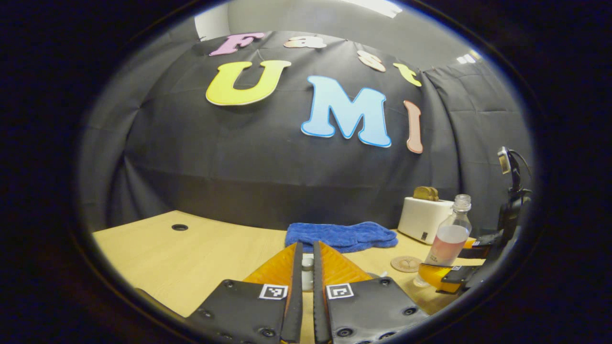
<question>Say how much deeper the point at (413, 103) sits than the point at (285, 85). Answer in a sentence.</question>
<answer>It's 85 mm farther away.</answer>
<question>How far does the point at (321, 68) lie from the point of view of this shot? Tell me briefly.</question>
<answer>Looks like 565 mm.</answer>
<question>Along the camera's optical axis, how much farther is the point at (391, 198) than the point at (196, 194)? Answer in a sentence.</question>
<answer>Depth difference is 101 mm.</answer>
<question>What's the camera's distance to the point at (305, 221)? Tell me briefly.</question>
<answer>Roughly 529 mm.</answer>
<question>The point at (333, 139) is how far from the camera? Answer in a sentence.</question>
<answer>I'd say 544 mm.</answer>
